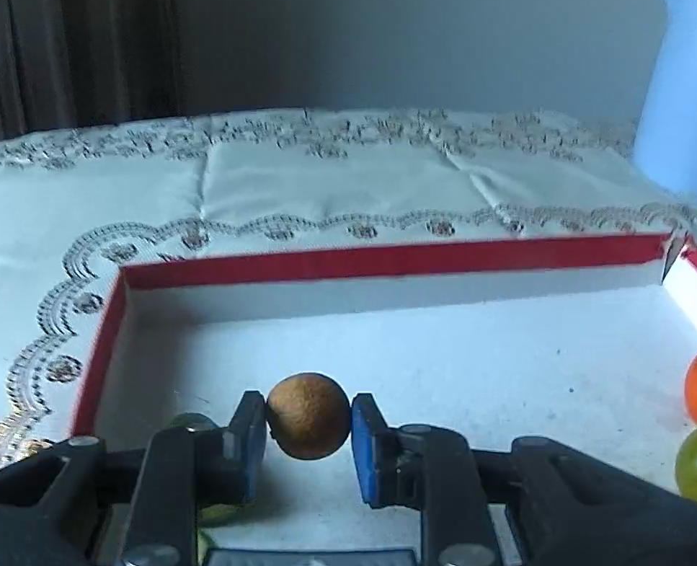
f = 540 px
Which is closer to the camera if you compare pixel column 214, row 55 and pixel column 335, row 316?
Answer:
pixel column 335, row 316
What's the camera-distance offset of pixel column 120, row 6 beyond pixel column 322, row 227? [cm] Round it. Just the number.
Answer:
60
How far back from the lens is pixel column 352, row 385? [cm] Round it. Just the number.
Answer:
22
